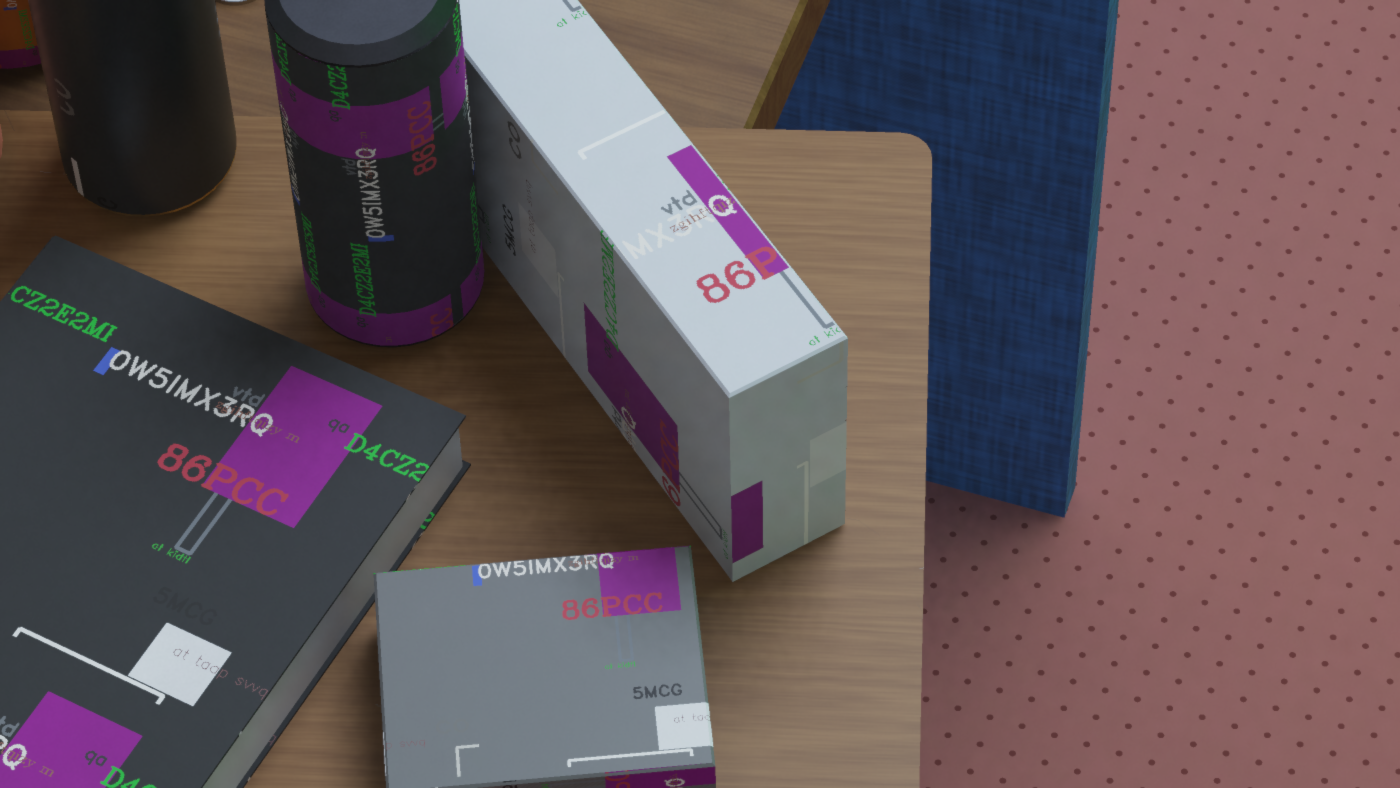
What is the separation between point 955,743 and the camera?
2.164m

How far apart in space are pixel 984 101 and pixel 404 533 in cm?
82.0

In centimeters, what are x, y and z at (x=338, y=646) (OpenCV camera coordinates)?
(-10.1, 7.1, 121.9)

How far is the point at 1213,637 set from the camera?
219.9cm

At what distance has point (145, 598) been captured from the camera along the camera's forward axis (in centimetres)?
120.2

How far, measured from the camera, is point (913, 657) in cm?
121.5

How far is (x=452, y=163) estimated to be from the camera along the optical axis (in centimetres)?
122.8

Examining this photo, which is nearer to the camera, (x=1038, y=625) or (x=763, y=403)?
(x=763, y=403)

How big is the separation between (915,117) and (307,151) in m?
0.845

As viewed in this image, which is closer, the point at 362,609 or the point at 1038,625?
the point at 362,609

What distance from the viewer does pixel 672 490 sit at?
1.242 m

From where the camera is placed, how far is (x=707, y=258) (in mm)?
1187

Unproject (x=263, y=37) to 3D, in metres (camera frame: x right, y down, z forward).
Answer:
(-0.136, -0.111, 1.358)

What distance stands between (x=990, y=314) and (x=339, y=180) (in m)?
0.944

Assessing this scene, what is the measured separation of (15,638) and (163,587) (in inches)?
1.68

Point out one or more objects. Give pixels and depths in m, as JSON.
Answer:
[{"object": "box", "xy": [655, 283], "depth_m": 1.182}]

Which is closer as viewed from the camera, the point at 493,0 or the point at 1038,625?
the point at 493,0

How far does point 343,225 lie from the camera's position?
1235 millimetres
